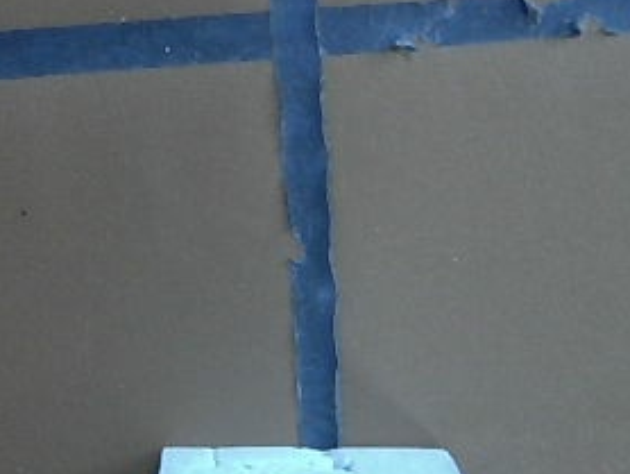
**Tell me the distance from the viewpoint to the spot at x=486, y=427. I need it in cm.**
Approximately 23.3 cm

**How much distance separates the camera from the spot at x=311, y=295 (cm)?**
Approximately 22.4 cm

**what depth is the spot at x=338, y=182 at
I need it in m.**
Approximately 0.221 m

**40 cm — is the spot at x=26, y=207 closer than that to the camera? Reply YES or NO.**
YES

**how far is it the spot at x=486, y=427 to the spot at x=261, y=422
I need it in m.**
Approximately 0.048 m

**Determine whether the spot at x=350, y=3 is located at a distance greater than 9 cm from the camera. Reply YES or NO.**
YES

